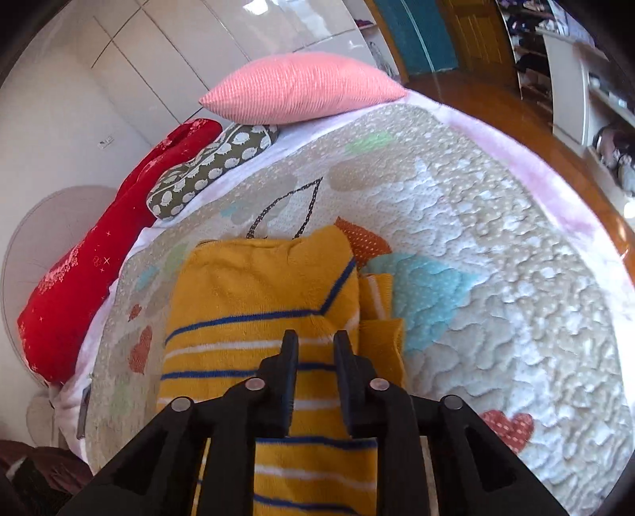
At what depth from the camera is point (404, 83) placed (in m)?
1.797

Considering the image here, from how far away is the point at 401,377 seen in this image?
126mm

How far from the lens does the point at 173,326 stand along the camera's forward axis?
193mm

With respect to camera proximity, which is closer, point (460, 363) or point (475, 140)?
point (460, 363)

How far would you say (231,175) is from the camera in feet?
1.791

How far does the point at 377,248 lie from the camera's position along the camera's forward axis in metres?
0.210

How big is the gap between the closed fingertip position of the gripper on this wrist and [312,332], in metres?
0.013

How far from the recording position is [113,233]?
0.599 metres

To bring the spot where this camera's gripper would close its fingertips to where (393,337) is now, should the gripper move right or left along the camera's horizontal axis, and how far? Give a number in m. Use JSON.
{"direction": "right", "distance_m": 0.048}

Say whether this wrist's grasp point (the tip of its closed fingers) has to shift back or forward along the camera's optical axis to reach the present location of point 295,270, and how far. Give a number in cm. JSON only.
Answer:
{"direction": "forward", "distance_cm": 5.1}

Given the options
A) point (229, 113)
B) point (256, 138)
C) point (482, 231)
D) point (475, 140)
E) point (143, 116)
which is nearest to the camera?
point (482, 231)

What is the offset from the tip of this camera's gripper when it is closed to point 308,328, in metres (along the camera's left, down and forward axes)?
(0.004, -0.004, 0.015)

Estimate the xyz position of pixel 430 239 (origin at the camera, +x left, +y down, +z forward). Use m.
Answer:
(-0.099, -0.029, 0.187)

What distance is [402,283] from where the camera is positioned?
18.0cm

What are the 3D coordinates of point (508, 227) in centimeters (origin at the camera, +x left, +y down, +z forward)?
(-16.3, -3.9, 15.3)

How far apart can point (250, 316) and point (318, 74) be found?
0.451 metres

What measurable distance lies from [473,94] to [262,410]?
235.2 cm

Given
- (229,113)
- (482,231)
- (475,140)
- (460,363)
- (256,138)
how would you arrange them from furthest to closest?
(256,138)
(229,113)
(475,140)
(482,231)
(460,363)

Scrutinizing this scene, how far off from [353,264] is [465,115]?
1.066 feet

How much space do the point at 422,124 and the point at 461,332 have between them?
12.44 inches

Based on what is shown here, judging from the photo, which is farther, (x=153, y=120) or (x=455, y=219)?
(x=153, y=120)

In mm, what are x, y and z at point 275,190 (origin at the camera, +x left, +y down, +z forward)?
(57, -126, 352)

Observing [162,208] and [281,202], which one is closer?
[281,202]

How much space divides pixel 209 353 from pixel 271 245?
0.377ft

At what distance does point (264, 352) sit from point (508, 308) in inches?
6.53

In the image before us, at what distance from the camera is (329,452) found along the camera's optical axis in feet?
0.323

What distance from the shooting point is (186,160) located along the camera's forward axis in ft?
2.735
